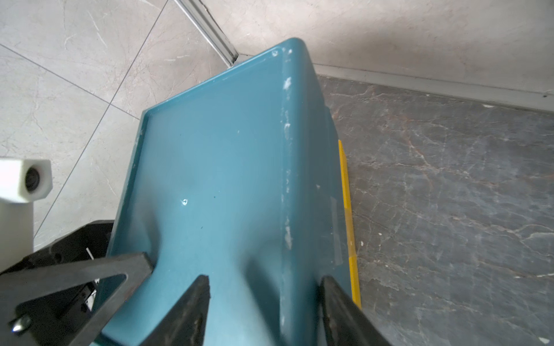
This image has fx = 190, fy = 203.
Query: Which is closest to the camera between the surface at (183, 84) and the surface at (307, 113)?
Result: the surface at (307, 113)
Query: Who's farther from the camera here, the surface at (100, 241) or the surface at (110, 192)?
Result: the surface at (110, 192)
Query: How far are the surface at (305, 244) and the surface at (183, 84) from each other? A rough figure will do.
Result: 56 cm
